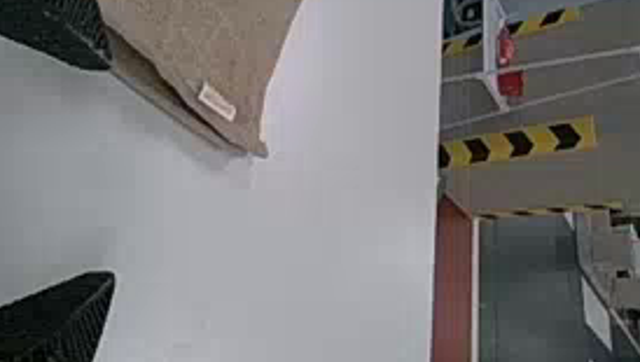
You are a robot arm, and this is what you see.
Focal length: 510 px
Operator: Identify the one closer to the camera: the small white tag at x=216, y=101 or pixel x=592, y=26.
Robot: The small white tag at x=216, y=101 is the nearer one.
Operator: How far away from the viewer does pixel x=377, y=232 sit, in metres?
Robot: It's about 0.47 metres away.
Operator: depth of pixel x=547, y=330 relative to pixel x=426, y=33, how much more
(in metres)
Robot: Roughly 3.81 metres.
Operator: Distance of the small white tag at x=216, y=101 relative to pixel x=480, y=204, in metres?
Robot: My estimate is 2.81 metres.
Operator: Estimate the camera's range to pixel x=454, y=202. (in metres)
Robot: That's 2.94 metres.
Operator: Going by depth from the camera, is pixel x=409, y=10 the nearer one relative to pixel x=480, y=204? Yes or no?
Robot: Yes
